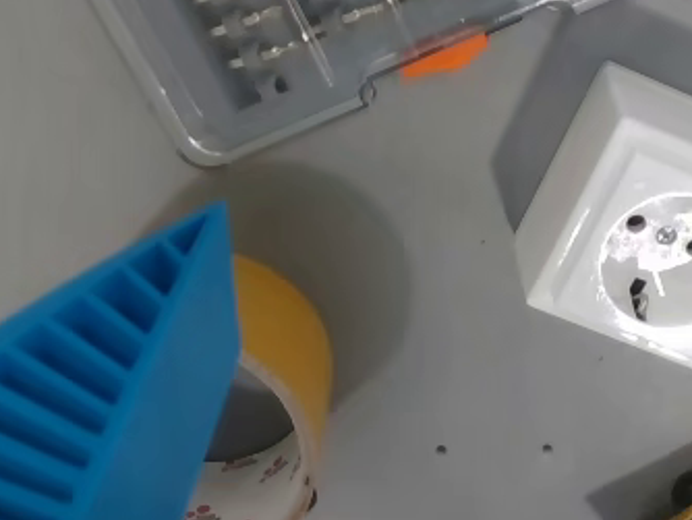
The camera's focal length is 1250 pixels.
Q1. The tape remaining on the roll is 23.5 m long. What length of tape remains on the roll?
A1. 23.5 m.

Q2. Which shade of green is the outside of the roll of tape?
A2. It is not green; it is yellow.

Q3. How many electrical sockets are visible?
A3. One.

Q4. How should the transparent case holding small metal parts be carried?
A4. Level, with the lid kept closed.

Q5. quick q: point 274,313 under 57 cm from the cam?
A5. yes

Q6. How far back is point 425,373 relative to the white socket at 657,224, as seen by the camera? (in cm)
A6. 6.8 cm

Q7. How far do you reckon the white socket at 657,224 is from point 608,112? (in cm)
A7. 3.6 cm

